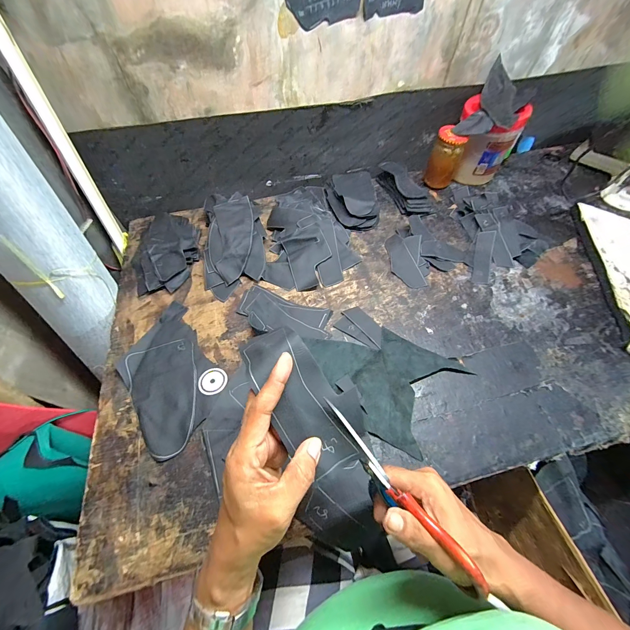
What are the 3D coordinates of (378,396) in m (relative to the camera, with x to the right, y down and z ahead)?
(0.088, 0.112, 0.391)

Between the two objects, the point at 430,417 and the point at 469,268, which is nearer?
the point at 430,417

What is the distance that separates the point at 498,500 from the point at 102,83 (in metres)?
1.005

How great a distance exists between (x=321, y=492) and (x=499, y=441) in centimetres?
23.7

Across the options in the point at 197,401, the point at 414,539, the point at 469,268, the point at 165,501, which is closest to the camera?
the point at 414,539

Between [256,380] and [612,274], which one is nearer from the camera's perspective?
[256,380]

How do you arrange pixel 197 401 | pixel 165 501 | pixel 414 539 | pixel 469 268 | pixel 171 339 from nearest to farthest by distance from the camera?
pixel 414 539
pixel 165 501
pixel 197 401
pixel 171 339
pixel 469 268

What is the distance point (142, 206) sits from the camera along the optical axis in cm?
66.2

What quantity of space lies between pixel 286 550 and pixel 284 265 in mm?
417

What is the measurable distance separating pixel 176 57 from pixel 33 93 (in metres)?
0.217

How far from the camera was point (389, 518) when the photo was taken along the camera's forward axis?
20.6cm

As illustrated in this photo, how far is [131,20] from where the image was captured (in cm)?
42.7

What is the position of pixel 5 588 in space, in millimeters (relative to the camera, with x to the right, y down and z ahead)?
(-380, 337, 347)

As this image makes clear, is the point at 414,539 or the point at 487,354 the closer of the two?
the point at 414,539

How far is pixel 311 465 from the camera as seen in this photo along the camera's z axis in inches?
8.41

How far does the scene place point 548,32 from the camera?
1.810 feet

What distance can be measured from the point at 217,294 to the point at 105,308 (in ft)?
0.614

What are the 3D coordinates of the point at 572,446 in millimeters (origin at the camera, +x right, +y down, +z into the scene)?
(329, 168, 361)

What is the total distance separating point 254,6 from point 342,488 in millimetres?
709

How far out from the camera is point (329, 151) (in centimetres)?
64.6

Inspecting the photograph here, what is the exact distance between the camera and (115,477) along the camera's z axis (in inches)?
13.57

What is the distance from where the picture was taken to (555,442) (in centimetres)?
36.2

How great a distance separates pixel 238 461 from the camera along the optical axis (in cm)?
19.8
